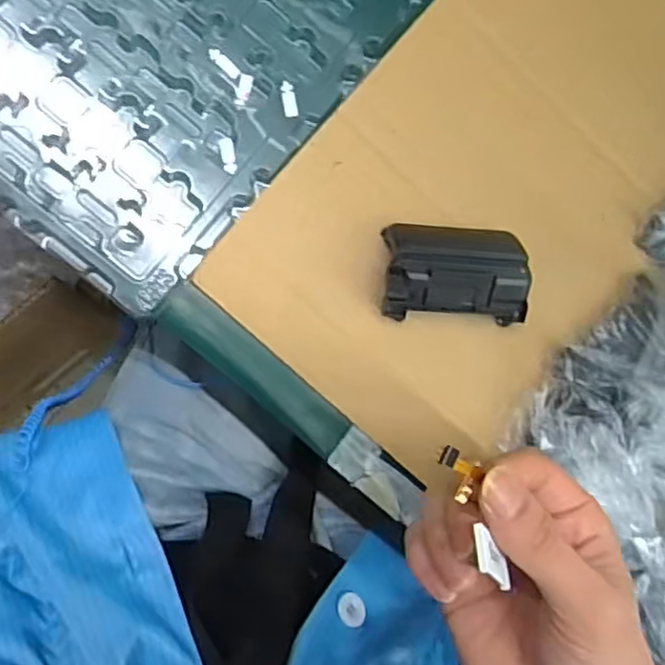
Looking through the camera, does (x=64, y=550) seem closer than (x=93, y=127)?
No

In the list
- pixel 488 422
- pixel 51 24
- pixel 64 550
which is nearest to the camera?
pixel 51 24

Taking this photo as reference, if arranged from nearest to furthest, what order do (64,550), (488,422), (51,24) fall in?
1. (51,24)
2. (488,422)
3. (64,550)

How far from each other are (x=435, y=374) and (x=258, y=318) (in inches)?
3.86

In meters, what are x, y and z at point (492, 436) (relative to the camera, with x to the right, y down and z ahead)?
(0.082, 0.054, 0.352)

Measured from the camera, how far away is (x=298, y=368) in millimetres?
335

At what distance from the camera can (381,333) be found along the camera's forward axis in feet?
1.14

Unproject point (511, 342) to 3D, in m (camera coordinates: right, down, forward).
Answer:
(0.094, 0.005, 0.357)

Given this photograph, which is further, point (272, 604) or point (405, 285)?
point (272, 604)

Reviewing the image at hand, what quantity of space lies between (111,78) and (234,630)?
0.31m

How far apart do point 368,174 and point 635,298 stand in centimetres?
14.9

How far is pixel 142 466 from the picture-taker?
1.406ft

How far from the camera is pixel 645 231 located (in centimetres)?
35.8

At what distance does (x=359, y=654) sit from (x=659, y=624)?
0.17 m

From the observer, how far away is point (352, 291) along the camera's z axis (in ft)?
1.11

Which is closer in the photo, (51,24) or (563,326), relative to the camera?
(51,24)

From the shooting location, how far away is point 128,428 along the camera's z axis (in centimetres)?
44.2

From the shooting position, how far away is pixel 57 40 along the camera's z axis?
302 millimetres

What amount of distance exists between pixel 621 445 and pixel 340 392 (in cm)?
13.6

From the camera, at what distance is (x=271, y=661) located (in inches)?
15.31

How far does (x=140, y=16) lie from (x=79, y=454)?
0.28 meters

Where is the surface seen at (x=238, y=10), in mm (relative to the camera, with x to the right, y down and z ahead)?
(-46, -159, 320)

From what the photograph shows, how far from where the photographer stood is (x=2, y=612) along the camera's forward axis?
0.40 meters
